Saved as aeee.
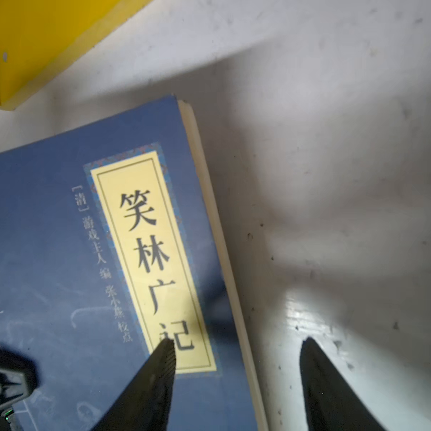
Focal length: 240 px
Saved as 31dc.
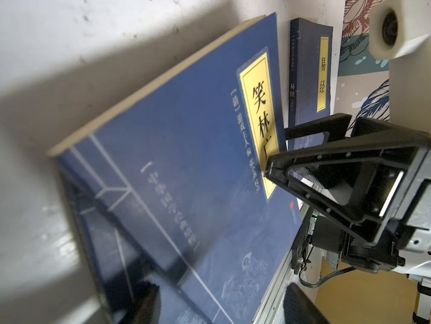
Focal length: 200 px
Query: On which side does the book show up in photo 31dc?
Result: right
